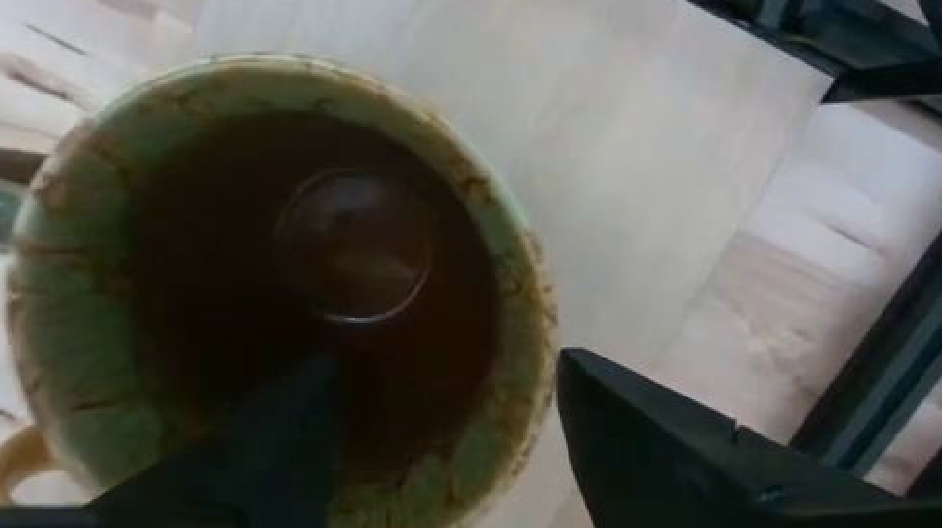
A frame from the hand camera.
the mug at column 63, row 275 side-to-side offset from the gripper axis: Left 0.072 meters.
end effector approach distance the mug at column 63, row 275: 0.015 meters.
measured fingertip distance to the handle at column 20, row 460: 0.153 meters.
